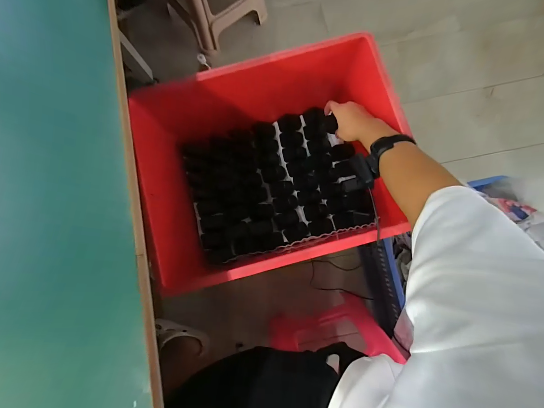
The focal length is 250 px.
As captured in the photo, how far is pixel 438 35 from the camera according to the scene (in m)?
1.216

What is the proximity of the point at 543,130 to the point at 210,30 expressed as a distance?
1455mm

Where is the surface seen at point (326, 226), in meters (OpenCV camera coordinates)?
(0.153, 0.063, 0.689)

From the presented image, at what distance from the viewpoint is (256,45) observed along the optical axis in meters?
1.195

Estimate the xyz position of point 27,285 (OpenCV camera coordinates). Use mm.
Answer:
(-502, 168, 505)

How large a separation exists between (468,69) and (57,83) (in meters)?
1.497

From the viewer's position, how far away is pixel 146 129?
0.546m

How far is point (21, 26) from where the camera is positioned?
446mm

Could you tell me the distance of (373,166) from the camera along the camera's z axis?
0.443m

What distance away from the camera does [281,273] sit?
0.985 m

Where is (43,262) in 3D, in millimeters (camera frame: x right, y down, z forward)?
(-496, 126, 533)

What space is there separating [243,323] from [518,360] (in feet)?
2.934

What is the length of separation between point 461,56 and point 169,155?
133.6cm

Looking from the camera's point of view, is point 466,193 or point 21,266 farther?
point 21,266

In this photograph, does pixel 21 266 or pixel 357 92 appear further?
pixel 357 92

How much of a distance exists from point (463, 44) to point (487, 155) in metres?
0.520

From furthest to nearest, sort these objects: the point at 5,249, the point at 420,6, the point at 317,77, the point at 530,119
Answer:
the point at 420,6 → the point at 530,119 → the point at 317,77 → the point at 5,249

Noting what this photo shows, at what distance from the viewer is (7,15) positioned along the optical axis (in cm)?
42.6

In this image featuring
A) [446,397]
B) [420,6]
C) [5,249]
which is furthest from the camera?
[420,6]

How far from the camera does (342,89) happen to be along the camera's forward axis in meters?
0.673

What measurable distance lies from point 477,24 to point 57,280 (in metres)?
1.800

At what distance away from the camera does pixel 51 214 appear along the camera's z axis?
21.38 inches
